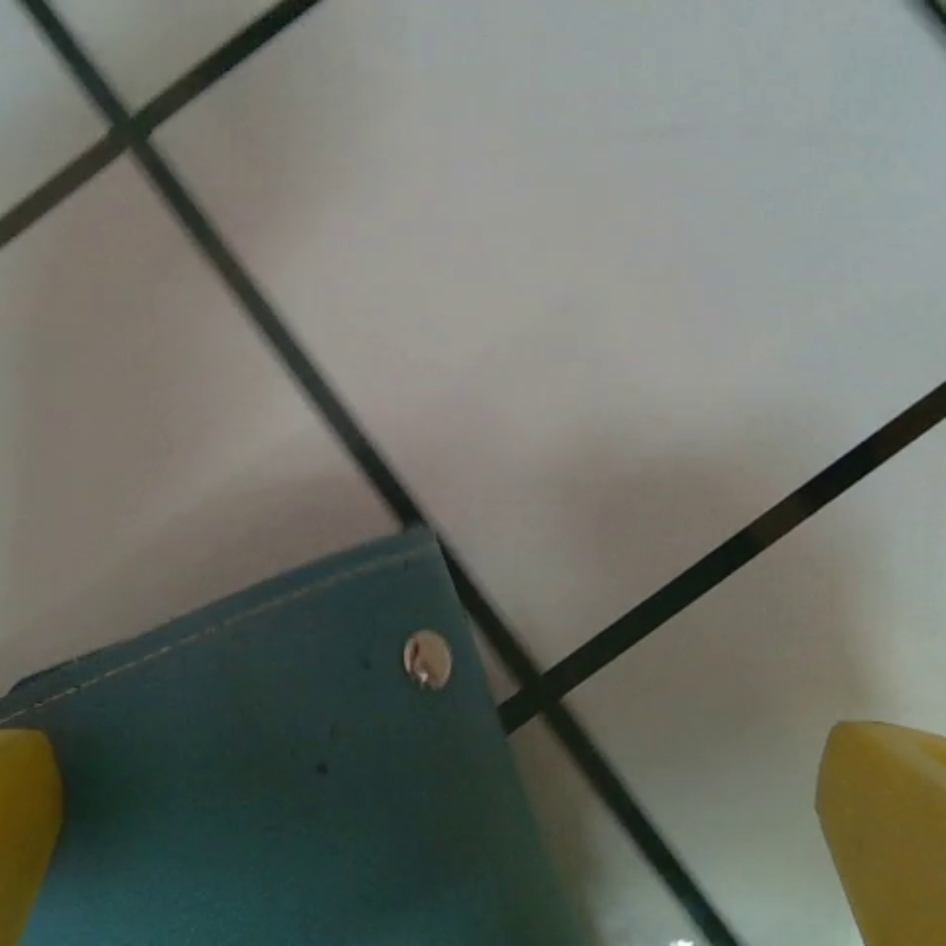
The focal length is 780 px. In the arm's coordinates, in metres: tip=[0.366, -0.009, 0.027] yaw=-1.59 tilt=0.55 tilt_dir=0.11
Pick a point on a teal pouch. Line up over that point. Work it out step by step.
Teal pouch: at (282, 769)
Spot straight below the gripper: (436, 768)
Error right in the picture ≈ -0.019 m
Error up in the picture ≈ 0.000 m
Picture right, in the arm's axes = (cos(yaw), sin(yaw)) = (cos(-1.59), sin(-1.59)) = (-0.019, -1.000)
Picture up, in the arm's axes = (-sin(yaw), cos(yaw)) = (1.000, -0.019)
Move = error right · picture right + error up · picture up = -0.019 · (-0.019, -1.000) + 0.000 · (1.000, -0.019) = (0.000, 0.019) m
Target = tip + move = (0.366, -0.009) + (0.000, 0.019) = (0.366, 0.010) m
Distance to move = √(0.000² + 0.019²) = 0.019 m
Lined up already (within 0.02 m)? 0.019 < 0.02, so yes
